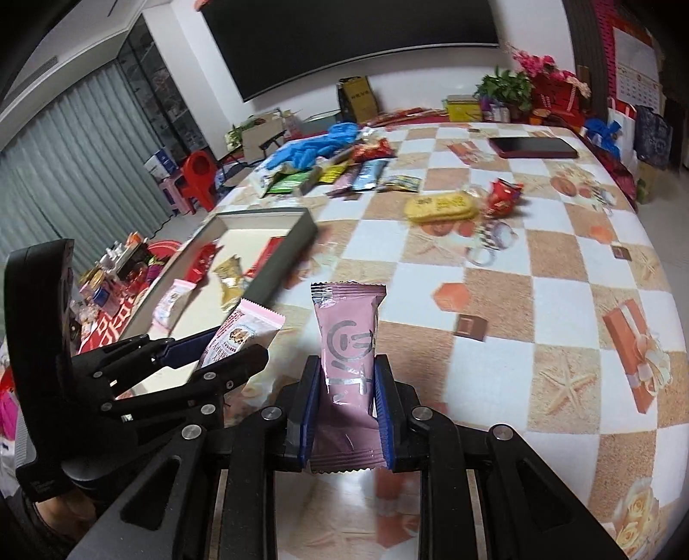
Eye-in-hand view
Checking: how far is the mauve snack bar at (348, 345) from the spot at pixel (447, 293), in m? 0.126 metres
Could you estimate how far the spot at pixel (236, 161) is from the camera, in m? 1.649 metres
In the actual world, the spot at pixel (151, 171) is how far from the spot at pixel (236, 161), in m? 1.366 metres
